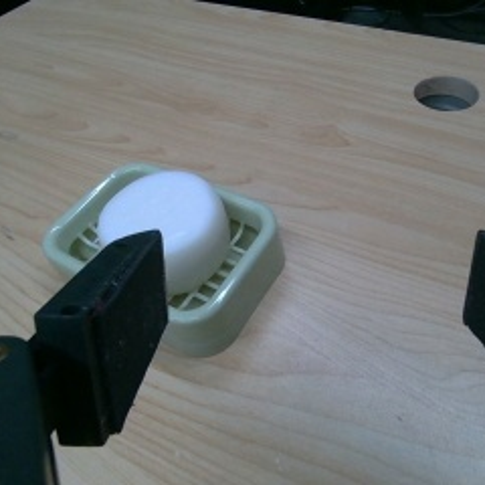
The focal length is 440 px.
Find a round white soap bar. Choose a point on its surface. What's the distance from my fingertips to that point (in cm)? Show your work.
Where the fingertips would meet: pixel (314, 267), depth ≈ 11.2 cm
Round white soap bar: pixel (168, 203), depth ≈ 22.4 cm
Forward = object depth - fingertip depth = 22.4 - 11.2 = 11.2 cm
Right of the fingertips ≈ -6.6 cm
Down from the fingertips ≈ -2.6 cm
Distance = √(forward² + right² + down²) = √(11.2² + (-6.6)² + (-2.6)²) = 13.3 cm
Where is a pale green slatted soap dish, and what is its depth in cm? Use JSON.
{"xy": [211, 312], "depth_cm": 20.6}
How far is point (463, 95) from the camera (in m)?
0.364
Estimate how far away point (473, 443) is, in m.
0.188
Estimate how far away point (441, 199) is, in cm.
27.8
